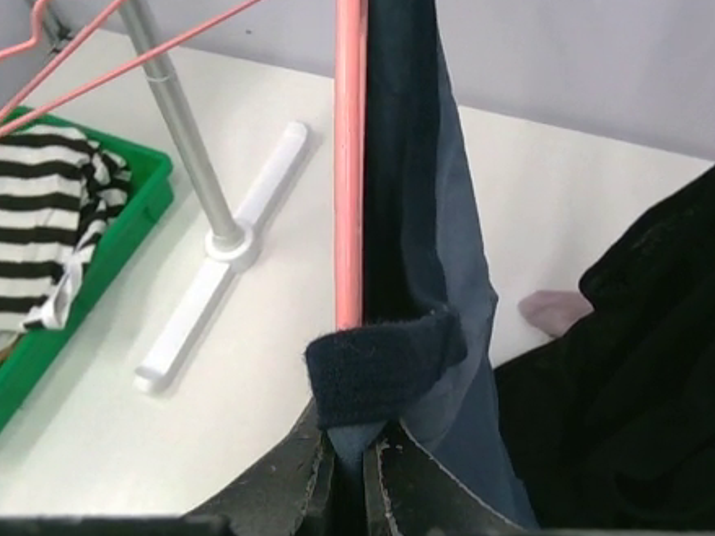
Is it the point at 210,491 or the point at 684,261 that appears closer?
the point at 684,261

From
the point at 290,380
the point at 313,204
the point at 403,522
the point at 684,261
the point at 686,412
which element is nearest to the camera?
the point at 403,522

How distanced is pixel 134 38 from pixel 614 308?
42.7 cm

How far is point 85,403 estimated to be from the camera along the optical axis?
64.1 centimetres

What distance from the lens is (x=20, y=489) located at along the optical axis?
0.598m

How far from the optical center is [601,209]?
71.3cm

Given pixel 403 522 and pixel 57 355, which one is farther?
pixel 57 355

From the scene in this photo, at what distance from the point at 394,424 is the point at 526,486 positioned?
0.474 meters

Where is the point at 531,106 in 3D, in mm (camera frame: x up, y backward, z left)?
(198, -794, -215)

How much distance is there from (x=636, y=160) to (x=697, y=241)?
1.120 ft

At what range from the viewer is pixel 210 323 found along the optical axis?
678 mm

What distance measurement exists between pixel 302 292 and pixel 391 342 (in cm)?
58.4

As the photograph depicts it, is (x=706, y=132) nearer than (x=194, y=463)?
No

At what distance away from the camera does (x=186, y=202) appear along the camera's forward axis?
0.772 meters

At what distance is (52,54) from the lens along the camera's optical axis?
0.982 metres

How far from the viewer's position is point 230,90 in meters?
0.872

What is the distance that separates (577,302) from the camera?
0.624 meters

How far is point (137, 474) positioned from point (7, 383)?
0.501 ft

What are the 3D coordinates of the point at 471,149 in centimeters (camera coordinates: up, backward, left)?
(14.3, -77.9, -13.8)

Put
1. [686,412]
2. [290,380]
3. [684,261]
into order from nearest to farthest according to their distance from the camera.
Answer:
1. [686,412]
2. [684,261]
3. [290,380]

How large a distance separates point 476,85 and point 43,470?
646 millimetres

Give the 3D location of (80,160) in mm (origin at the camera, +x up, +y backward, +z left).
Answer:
(118, -716, 306)

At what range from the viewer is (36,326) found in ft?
2.001
